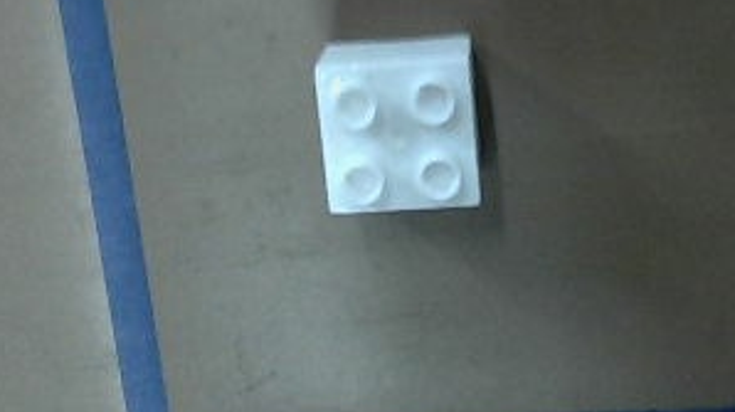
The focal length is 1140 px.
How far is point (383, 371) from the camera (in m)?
0.267
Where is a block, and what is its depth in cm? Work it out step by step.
Position in the image: (405, 127)
Endpoints: (393, 41), (405, 211)
Size in pixels = sqrt((405 - 393)^2 + (211 - 41)^2) = 170 px
True size ≈ 3.5 cm
Distance from the camera = focal length * true size / size in pixels = 1140 * 3.5 / 170 = 23.5 cm
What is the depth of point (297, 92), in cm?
25.3
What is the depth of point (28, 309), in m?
0.266
